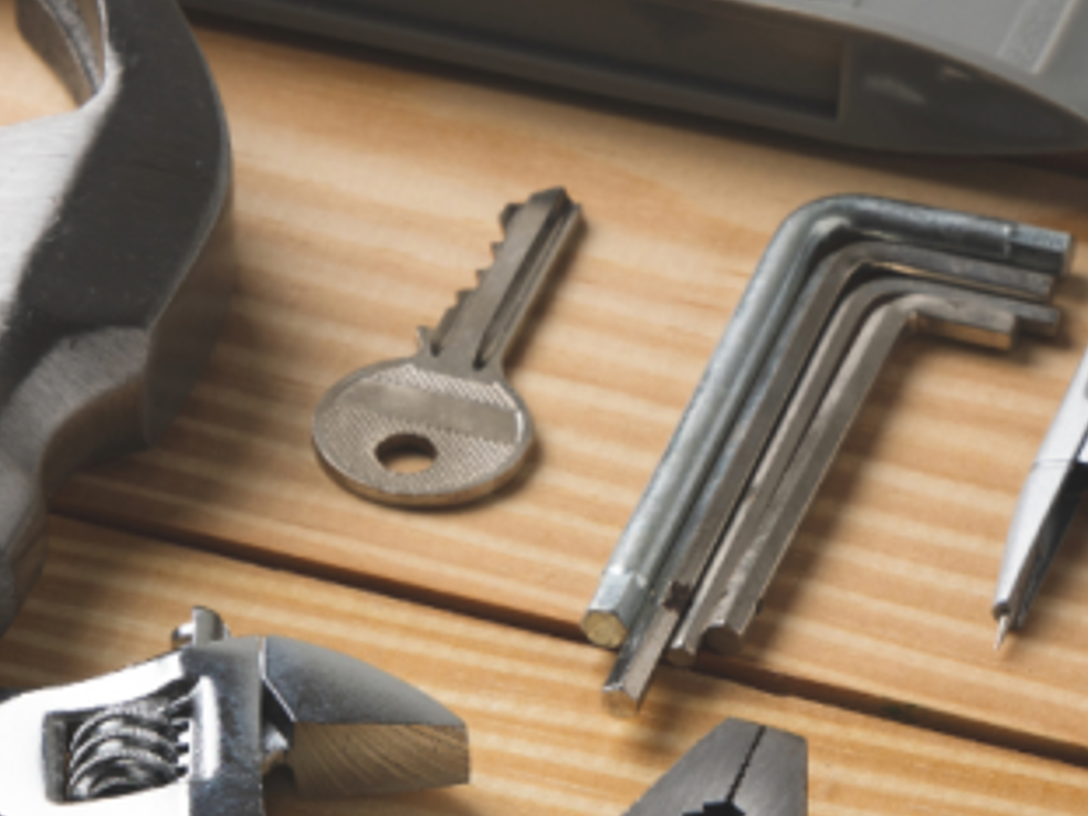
In camera coordinates, the silver key at (449, 383) has a depth of 47.0 centimeters.
From the viewpoint of this photo, pixel (285, 211) is 50.1 centimeters away.
The Euclidean distance from pixel (956, 653) to the silver key at (449, 383) measures 8.1 centimeters.
Relative to the camera, pixel (946, 229) sits at a depth of 48.5 centimeters.
